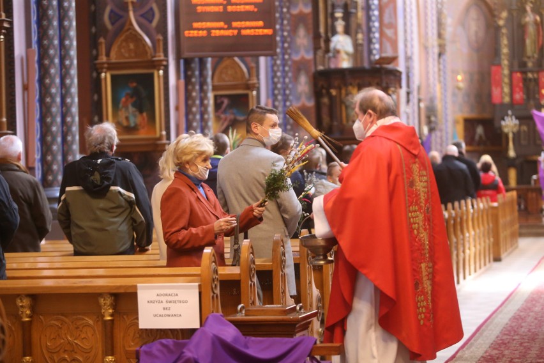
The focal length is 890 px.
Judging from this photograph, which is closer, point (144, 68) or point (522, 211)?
point (144, 68)

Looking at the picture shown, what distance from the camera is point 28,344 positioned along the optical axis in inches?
186

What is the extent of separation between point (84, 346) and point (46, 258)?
1887 mm

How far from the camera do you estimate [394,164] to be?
175 inches

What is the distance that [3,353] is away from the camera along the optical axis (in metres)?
2.99

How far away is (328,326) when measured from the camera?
4527mm

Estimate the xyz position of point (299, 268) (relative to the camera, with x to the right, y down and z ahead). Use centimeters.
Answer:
(19, 60, 614)

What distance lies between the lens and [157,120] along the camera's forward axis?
11.9 m

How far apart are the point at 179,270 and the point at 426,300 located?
1.38 meters

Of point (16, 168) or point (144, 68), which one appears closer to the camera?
point (16, 168)

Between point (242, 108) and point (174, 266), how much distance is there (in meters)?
10.1

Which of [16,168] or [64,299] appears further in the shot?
[16,168]

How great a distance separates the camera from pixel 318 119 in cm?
1873

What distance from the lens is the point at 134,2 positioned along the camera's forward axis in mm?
11875

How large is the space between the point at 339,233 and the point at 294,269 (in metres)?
1.38

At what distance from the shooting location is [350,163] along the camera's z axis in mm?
4430

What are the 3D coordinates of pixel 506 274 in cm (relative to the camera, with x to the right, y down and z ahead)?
(331, 131, 1257)

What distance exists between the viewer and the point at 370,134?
4.54m

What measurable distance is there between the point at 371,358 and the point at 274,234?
4.23 ft

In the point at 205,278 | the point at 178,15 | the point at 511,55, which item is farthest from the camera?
the point at 511,55

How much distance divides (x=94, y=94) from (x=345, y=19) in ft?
34.0

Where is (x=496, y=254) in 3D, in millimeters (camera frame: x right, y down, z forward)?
(3663, 1183, 14555)

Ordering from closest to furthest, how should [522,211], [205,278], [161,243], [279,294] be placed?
[205,278], [279,294], [161,243], [522,211]
